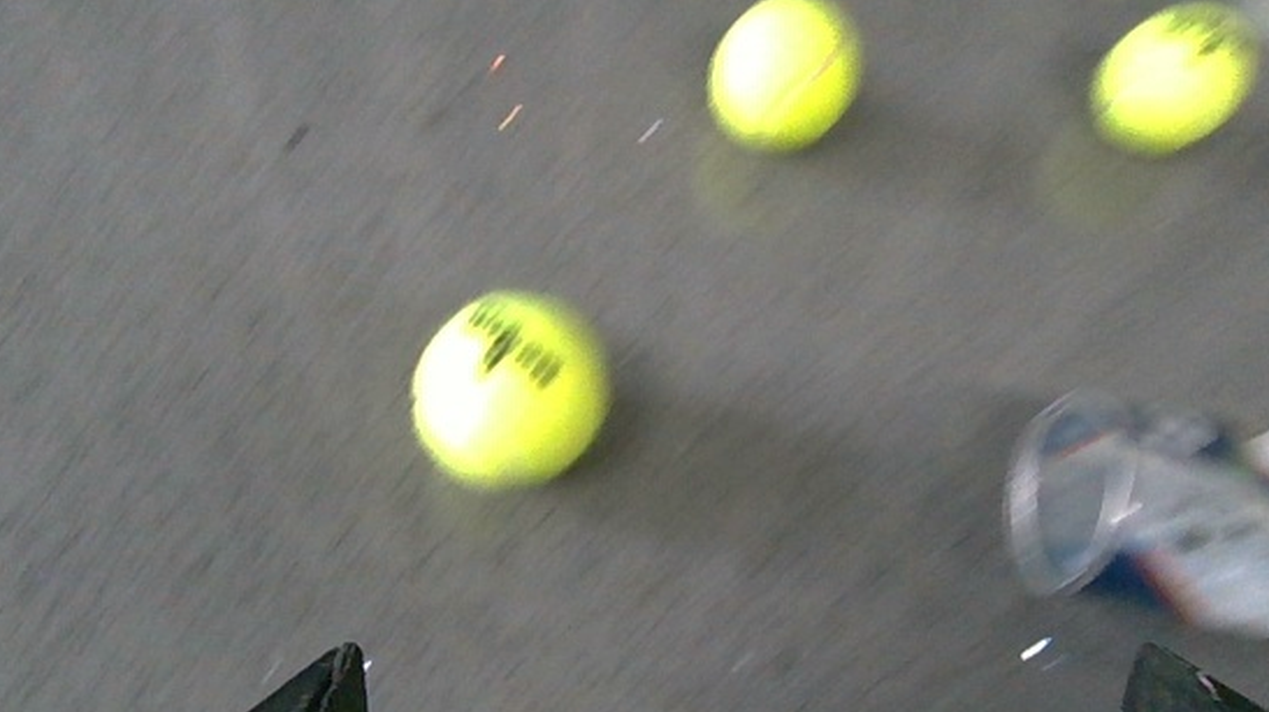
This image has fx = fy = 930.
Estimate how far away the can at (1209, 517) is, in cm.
35.1
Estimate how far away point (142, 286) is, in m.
0.38
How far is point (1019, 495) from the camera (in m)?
0.39
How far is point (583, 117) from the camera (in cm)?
46.5
